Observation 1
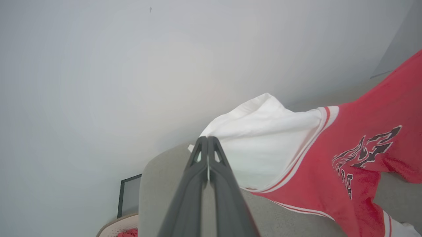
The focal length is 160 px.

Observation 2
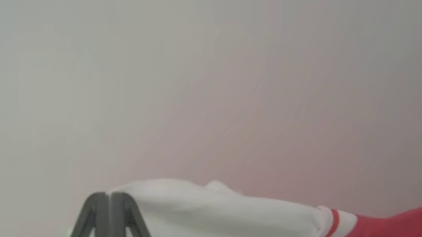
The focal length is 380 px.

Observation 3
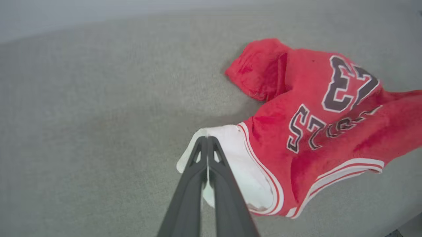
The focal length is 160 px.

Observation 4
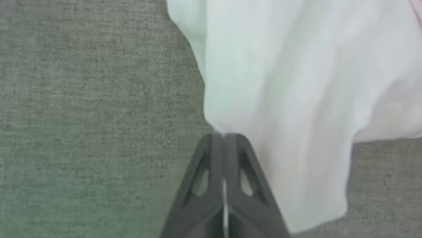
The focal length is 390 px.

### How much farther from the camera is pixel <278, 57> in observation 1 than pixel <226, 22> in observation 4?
35.9 centimeters.

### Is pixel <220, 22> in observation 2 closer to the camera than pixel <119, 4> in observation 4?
No.

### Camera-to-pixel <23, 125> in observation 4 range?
~13.2 centimeters.

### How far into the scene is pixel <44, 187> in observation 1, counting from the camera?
~51.9 centimeters.

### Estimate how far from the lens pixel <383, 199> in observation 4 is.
~15.2 centimeters.

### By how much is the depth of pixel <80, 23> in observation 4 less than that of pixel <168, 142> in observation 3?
8.8 centimeters.

